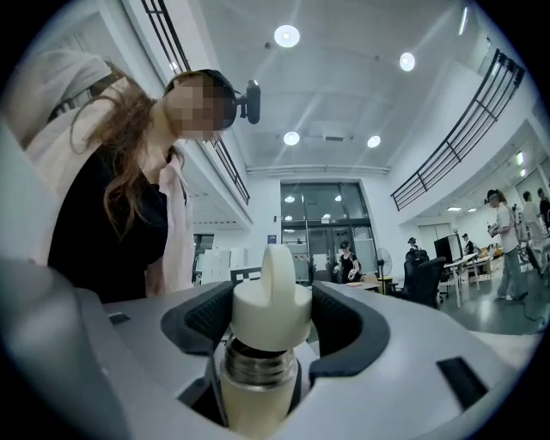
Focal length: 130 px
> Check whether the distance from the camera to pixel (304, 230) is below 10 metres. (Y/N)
Y
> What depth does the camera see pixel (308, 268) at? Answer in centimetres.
405.1 centimetres
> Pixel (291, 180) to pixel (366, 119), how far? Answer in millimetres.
3641 millimetres
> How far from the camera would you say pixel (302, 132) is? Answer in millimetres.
4056 millimetres
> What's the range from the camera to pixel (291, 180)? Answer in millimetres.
5265 millimetres
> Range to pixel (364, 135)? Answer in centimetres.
376.2 centimetres
